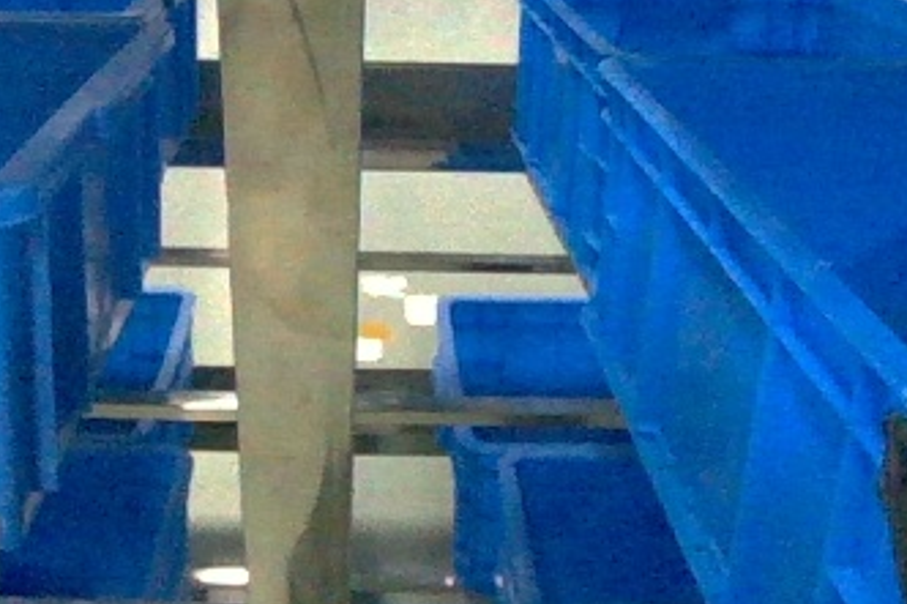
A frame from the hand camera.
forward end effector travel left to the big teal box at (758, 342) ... 24 centimeters
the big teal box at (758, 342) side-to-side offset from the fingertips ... Right: 14 centimeters
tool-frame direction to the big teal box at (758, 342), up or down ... Down
